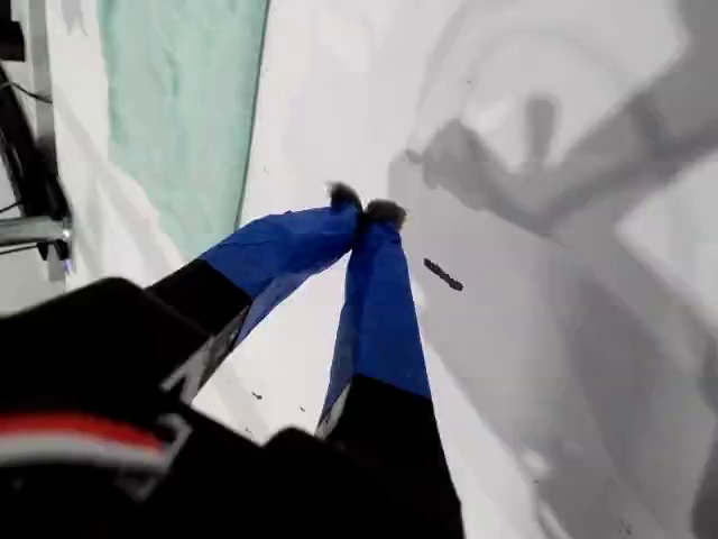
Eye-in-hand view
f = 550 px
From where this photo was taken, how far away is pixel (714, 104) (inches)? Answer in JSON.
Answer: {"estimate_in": 4.4}
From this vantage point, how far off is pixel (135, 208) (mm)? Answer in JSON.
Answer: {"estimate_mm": 362}
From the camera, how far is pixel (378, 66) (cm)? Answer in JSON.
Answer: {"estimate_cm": 17.7}
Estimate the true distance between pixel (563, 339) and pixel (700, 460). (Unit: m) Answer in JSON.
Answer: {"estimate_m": 0.042}
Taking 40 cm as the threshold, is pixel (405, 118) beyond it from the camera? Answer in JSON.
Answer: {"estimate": false}
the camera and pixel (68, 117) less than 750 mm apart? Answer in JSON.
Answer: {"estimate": true}
